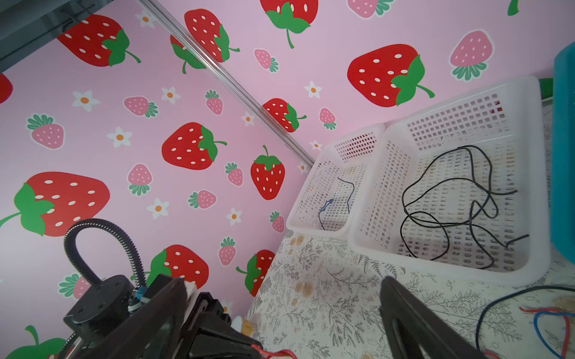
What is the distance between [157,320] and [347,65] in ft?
2.099

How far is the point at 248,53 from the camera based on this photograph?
0.703 metres

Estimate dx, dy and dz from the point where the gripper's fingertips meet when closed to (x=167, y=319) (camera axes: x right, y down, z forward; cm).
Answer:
(-4.8, 0.4, -1.4)

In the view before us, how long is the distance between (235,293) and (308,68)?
79.0 cm

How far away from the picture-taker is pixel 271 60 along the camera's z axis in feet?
2.221

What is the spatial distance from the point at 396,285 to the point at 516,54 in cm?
56.1

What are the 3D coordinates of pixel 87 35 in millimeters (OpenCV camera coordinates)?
(-612, -410, 626)

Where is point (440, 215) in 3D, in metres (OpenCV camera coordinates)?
(0.318, 0.075, 0.407)

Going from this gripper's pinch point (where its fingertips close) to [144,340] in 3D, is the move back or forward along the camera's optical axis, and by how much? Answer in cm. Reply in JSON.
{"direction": "back", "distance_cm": 2.7}

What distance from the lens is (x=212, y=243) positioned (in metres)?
0.745

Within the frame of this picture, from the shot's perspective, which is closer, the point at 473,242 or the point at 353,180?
the point at 473,242

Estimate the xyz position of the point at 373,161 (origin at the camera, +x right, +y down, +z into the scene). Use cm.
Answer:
(22.3, -3.4, 50.4)

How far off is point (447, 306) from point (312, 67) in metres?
0.619

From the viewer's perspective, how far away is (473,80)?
0.448 meters

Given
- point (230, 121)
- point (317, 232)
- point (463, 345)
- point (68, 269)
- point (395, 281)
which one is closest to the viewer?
point (463, 345)

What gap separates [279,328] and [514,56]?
30.75 inches

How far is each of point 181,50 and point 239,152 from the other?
417 millimetres

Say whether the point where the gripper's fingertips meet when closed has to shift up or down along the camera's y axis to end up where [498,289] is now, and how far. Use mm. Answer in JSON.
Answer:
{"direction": "down", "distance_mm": 104}

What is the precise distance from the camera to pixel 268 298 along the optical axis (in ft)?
2.205

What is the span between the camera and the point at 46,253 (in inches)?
20.98

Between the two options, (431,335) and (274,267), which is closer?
(431,335)

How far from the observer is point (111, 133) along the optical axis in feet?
2.068

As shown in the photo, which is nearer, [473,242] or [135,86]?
[473,242]

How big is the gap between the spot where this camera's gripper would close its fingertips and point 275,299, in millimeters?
629

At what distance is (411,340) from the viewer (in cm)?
8.0

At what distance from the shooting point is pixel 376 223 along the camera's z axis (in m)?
0.450

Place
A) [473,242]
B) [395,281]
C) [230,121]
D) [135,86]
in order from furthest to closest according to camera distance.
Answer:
[230,121]
[135,86]
[473,242]
[395,281]
